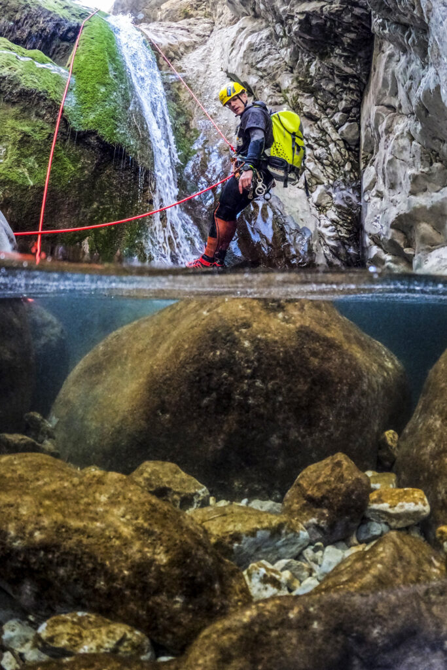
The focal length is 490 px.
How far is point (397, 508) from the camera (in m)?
2.035
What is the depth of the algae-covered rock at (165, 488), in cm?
206.6
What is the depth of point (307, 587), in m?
1.716
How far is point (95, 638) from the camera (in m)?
1.574
